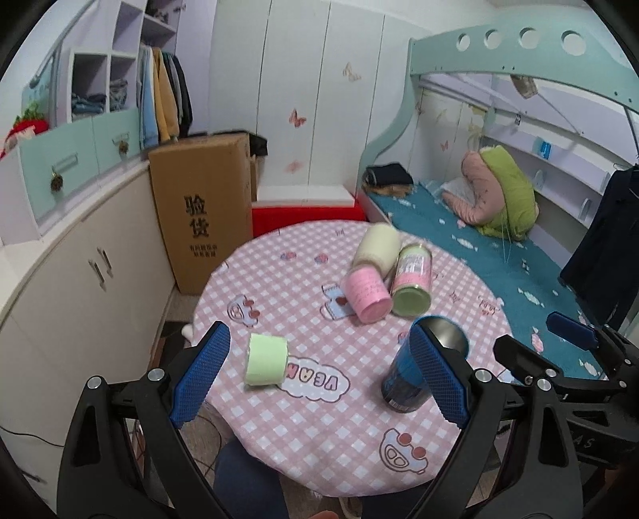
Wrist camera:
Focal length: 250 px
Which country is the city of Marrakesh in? Marrakesh is in Morocco.
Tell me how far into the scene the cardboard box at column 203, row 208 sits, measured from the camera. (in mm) 1004
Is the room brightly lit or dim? Brightly lit
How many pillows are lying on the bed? There are two pillows on the bed.
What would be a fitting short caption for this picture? Robot grippers at a pink checkered table
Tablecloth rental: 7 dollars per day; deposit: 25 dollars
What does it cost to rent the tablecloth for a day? 7 dollars
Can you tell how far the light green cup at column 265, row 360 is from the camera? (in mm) 237
